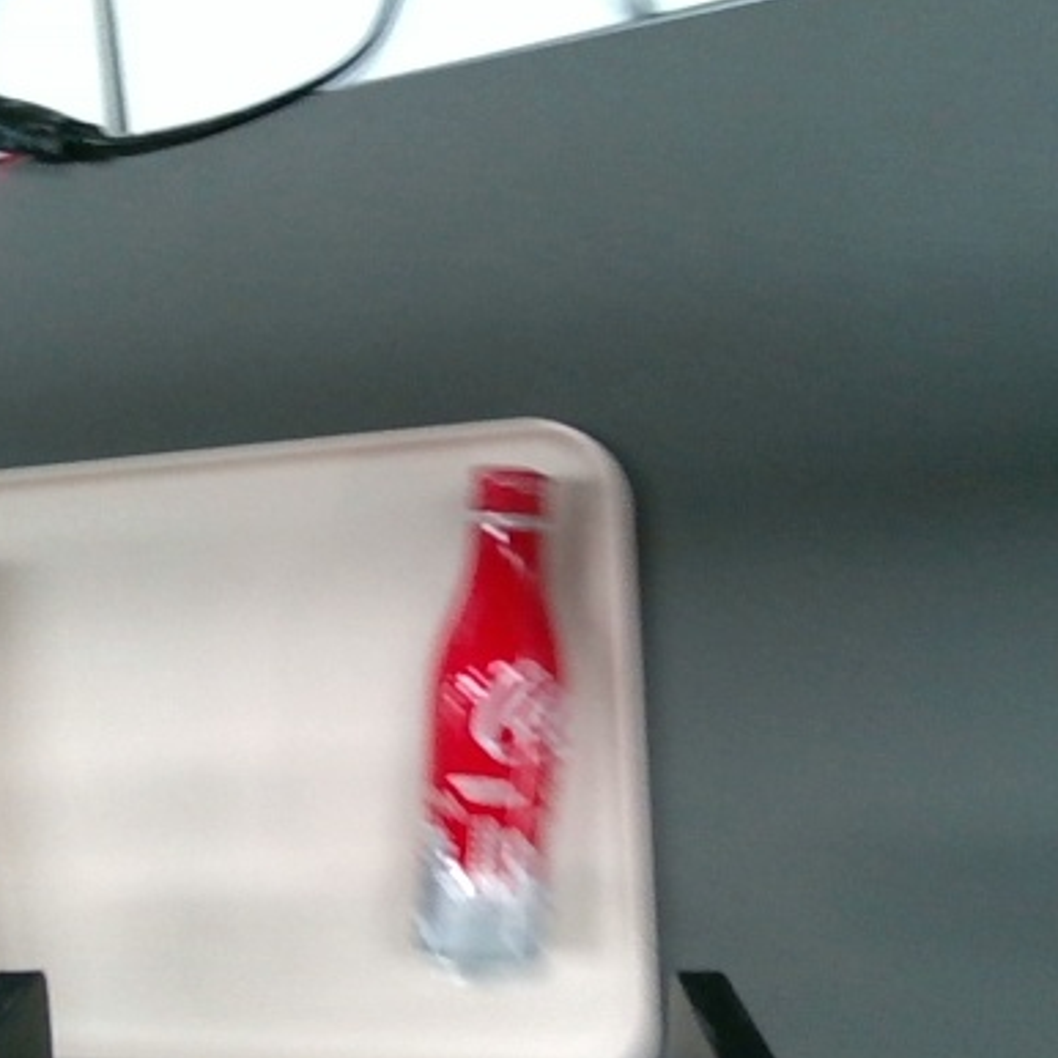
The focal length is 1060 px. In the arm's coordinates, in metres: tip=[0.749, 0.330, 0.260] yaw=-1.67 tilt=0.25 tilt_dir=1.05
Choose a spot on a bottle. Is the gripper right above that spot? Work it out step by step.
Bottle: at (497, 670)
Spot straight below the gripper: (541, 751)
Error right in the image ≈ -0.015 m
Error up in the image ≈ 0.031 m
Image right, in the arm's axes = (cos(yaw), sin(yaw)) = (cos(-1.67), sin(-1.67)) = (-0.099, -0.995)
Image up, in the arm's axes = (-sin(yaw), cos(yaw)) = (0.995, -0.099)
Move = error right × image right + error up × image up = -0.015 × (-0.099, -0.995) + 0.031 × (0.995, -0.099) = (0.032, 0.012) m
New position = tip + move = (0.749, 0.330) + (0.032, 0.012) = (0.781, 0.342) m
Length of the move = √(0.032² + 0.012²) = 0.034 m
Lined up (within 0.02 m)? 0.034 ≥ 0.02, so no
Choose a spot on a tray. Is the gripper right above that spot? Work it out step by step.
Tray: at (168, 648)
Spot straight below the gripper: (541, 751)
Error right in the image ≈ -0.170 m
Error up in the image ≈ 0.038 m
Image right, in the arm's axes = (cos(yaw), sin(yaw)) = (cos(-1.67), sin(-1.67)) = (-0.099, -0.995)
Image up, in the arm's axes = (-sin(yaw), cos(yaw)) = (0.995, -0.099)
Move = error right × image right + error up × image up = -0.170 × (-0.099, -0.995) + 0.038 × (0.995, -0.099) = (0.055, 0.165) m
New position = tip + move = (0.749, 0.330) + (0.055, 0.165) = (0.804, 0.495) m
Length of the move = √(0.055² + 0.165²) = 0.174 m
Lined up (within 0.02 m)? 0.174 ≥ 0.02, so no
